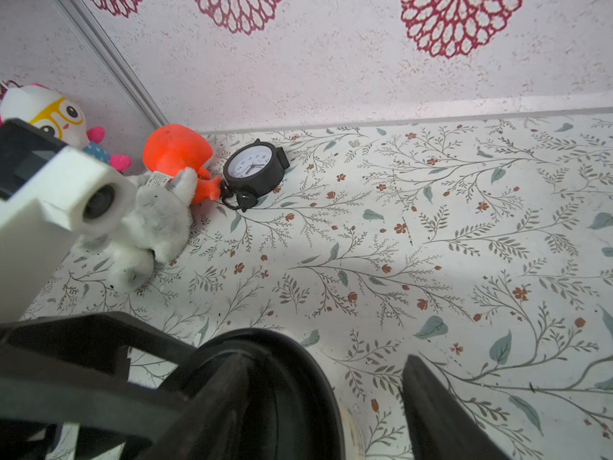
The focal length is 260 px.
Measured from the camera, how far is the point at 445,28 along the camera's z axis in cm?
39.1

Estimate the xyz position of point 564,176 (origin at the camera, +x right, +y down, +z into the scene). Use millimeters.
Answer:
(338, -65, 311)

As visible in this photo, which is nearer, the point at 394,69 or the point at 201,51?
the point at 394,69

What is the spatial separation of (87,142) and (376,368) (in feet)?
2.20

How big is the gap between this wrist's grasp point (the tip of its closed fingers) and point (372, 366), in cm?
19.1

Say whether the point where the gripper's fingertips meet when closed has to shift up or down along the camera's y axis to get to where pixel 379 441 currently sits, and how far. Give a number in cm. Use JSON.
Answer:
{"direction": "down", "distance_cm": 12.3}

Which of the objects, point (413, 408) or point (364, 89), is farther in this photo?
point (364, 89)

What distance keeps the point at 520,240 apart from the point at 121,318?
0.38 m

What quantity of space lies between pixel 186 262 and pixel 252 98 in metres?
0.39

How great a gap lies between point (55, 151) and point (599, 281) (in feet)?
1.38

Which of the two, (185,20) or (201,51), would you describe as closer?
(185,20)

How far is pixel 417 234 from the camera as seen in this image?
0.33 metres

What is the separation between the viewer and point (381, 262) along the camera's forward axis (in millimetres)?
322

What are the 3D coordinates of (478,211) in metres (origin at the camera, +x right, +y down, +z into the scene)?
(0.227, -0.023, 0.321)

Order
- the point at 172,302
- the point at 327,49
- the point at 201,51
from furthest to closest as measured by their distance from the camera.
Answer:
the point at 201,51 → the point at 327,49 → the point at 172,302

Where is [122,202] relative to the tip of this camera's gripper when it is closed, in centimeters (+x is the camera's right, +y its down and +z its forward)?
(-9.6, -6.2, 3.6)

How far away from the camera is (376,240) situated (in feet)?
1.13

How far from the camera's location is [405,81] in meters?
0.47

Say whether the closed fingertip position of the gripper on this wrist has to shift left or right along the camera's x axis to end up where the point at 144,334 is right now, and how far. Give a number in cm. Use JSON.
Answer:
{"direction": "left", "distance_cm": 9.4}

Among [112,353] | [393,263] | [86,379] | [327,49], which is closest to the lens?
[86,379]

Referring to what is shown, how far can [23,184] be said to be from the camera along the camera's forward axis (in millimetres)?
108

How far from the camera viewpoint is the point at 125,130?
0.70 metres

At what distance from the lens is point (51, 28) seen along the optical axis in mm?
556

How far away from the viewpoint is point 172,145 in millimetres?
498

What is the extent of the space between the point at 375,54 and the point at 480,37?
0.546ft

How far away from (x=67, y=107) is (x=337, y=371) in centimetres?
65.3

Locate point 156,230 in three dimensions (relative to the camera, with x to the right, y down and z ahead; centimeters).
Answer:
(-22.5, 0.0, 40.6)
